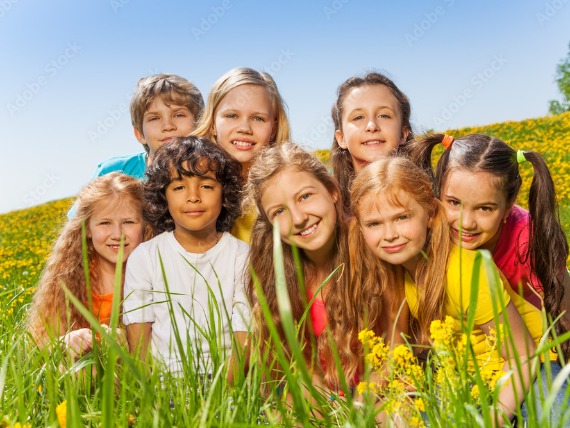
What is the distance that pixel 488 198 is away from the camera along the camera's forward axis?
8.23 feet

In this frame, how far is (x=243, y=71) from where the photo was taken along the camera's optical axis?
359cm

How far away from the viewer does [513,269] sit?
2.78 metres

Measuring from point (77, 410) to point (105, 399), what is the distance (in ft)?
0.90

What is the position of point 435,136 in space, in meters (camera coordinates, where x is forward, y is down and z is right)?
(2.86, -0.48, 0.94)

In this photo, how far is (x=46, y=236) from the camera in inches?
363

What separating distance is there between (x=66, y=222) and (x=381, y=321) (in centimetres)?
233

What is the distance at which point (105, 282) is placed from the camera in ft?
9.81

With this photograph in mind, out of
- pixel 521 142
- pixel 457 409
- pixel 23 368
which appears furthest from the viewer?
pixel 521 142

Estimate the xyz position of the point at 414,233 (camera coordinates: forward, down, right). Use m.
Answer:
(2.21, 0.09, 0.63)

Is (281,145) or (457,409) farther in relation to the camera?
(281,145)

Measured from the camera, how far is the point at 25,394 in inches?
71.3

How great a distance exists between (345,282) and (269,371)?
3.02ft

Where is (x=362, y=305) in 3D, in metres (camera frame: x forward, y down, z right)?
(2.37, 0.47, 0.40)

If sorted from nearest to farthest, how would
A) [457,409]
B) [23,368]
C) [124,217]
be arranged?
[457,409] < [23,368] < [124,217]

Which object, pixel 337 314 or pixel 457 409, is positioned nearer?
pixel 457 409

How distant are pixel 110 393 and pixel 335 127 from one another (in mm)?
3255

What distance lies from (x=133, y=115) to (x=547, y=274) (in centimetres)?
339

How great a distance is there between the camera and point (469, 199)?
2.51 m

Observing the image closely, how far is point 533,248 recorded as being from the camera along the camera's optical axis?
2614 mm

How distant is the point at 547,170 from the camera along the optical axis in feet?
8.50

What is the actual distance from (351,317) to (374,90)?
73.7 inches

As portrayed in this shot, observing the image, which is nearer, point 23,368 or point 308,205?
point 23,368
